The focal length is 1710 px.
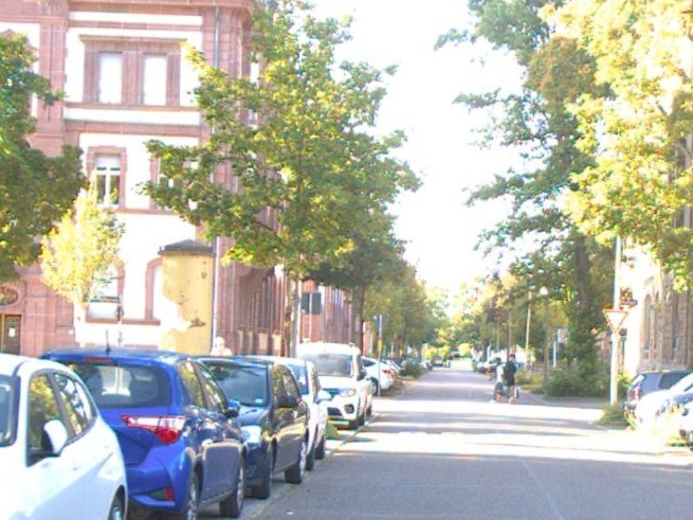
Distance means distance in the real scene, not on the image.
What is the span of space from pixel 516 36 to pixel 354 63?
38426 mm

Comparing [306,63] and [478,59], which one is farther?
[478,59]

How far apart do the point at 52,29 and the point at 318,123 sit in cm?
3869

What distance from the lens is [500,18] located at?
72296 mm

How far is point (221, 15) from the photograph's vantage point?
71.0 m

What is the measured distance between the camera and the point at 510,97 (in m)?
78.8

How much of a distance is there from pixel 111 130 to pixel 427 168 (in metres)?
39.4

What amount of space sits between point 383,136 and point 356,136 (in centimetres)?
301

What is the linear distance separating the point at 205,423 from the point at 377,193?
773 inches

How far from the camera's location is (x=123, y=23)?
234ft

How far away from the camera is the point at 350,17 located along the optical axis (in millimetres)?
35734

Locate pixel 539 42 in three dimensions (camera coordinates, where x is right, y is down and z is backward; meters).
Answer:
(8.28, -8.90, -73.68)

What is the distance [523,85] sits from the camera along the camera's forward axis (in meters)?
66.3

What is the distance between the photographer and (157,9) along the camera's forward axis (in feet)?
233

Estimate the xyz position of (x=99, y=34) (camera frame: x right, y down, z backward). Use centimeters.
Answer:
(-1011, -878, -7140)

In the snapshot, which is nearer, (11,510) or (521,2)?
(11,510)

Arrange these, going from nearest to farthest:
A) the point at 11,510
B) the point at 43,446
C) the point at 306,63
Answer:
1. the point at 11,510
2. the point at 43,446
3. the point at 306,63

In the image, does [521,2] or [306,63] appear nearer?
[306,63]

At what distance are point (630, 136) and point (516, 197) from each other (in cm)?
2879

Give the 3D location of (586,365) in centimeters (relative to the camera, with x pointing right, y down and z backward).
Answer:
(1067, 449, -7548)

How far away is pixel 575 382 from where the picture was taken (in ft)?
246

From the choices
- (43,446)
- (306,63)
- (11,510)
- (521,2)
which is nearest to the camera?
(11,510)

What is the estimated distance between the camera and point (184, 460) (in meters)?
13.6
